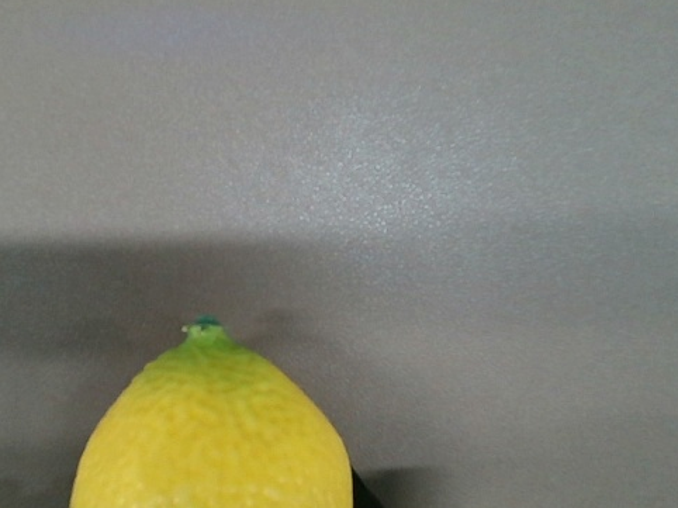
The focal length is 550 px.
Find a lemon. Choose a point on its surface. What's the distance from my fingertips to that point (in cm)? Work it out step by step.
Where the fingertips would meet: pixel (235, 476), depth ≈ 16.4 cm
Lemon: pixel (210, 504), depth ≈ 9.3 cm
Ahead = object depth − fingertip depth = 9.3 − 16.4 = -7.1 cm
Right of the fingertips ≈ 0.0 cm
Down from the fingertips ≈ -2.1 cm
Distance = √(ahead² + right² + down²) = √((-7.1)² + 0.0² + (-2.1)²) = 7.4 cm
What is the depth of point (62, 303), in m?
0.142
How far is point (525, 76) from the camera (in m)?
0.141
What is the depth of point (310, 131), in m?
0.140
